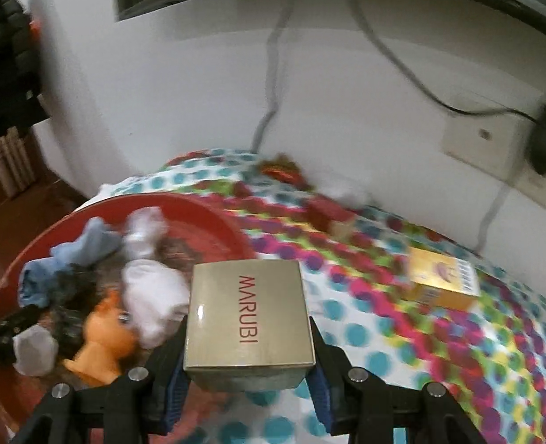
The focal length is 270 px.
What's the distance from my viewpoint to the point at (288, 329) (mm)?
86 millimeters
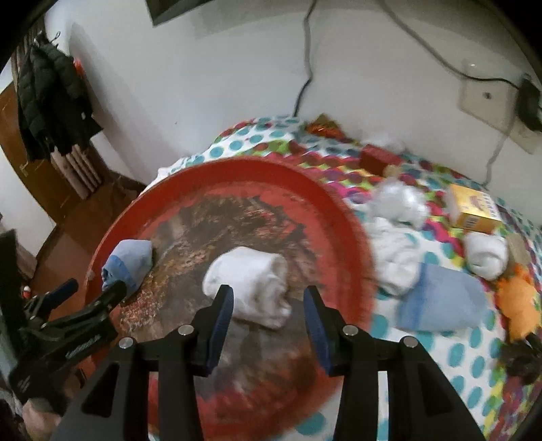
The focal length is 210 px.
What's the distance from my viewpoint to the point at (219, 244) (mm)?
233 millimeters
